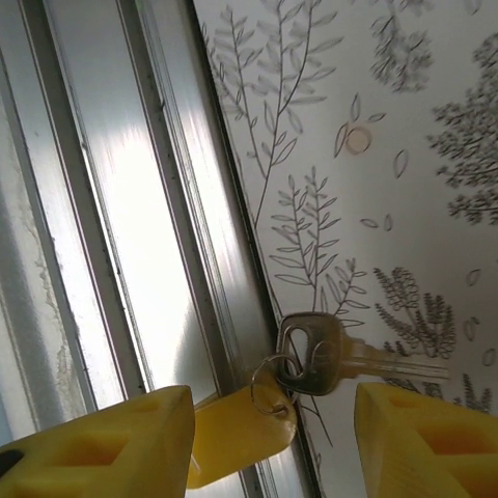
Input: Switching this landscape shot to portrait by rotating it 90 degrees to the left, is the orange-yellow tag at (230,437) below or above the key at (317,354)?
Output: below
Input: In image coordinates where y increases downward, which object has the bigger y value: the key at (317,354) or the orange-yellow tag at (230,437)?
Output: the orange-yellow tag
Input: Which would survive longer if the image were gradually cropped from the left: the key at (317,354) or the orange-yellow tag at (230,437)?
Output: the key
